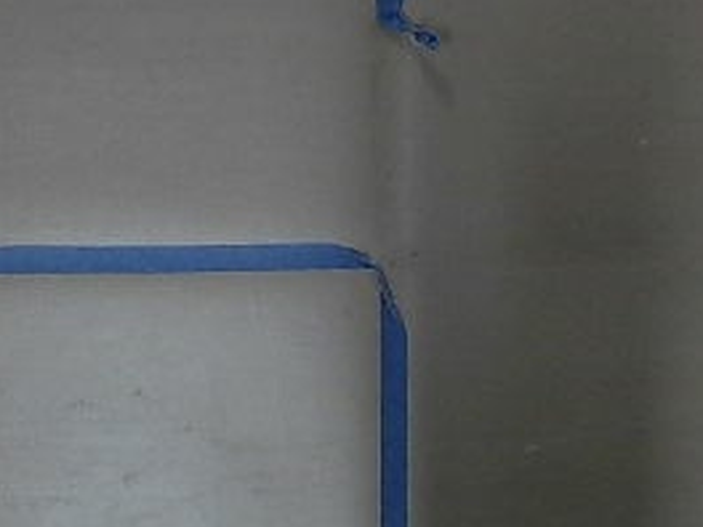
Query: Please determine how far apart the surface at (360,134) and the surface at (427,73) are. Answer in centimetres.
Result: Around 3.3cm, point to point.
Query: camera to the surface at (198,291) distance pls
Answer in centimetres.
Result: 46.4cm from the camera.
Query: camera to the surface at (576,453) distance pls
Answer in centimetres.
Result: Depth: 46.6cm.
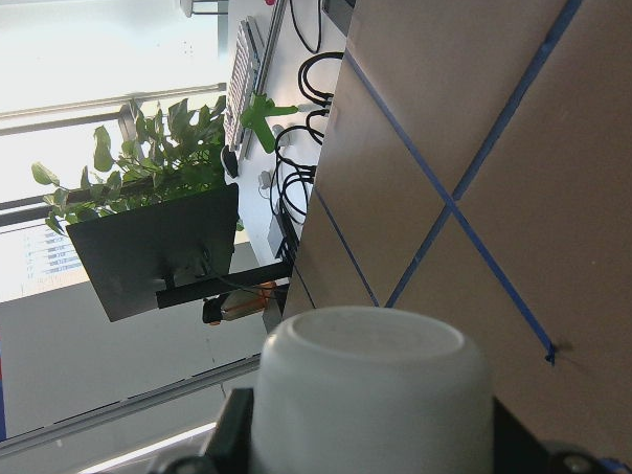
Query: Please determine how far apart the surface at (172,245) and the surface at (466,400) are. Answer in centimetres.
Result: Around 97.2cm, point to point.
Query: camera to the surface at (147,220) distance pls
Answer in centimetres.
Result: 91.7cm from the camera.
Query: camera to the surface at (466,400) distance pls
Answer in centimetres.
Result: Depth: 10.8cm.
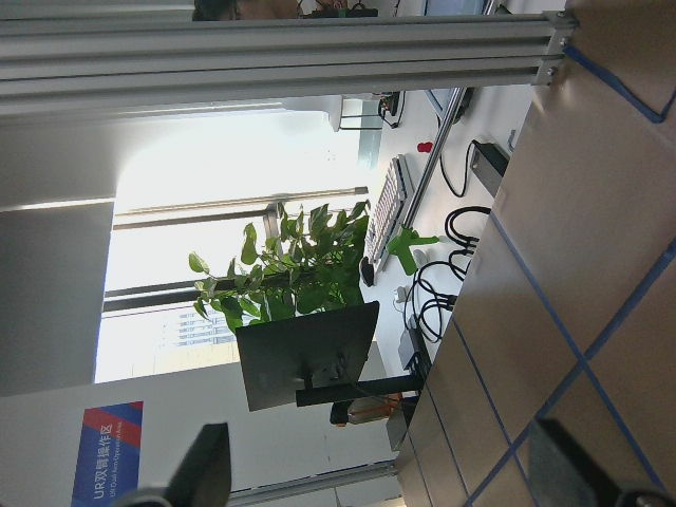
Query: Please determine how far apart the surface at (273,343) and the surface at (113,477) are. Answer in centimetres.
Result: Around 179.9cm, point to point.
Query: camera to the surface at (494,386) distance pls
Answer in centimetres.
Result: 73.1cm from the camera.
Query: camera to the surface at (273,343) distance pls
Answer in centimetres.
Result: Depth: 108.1cm.
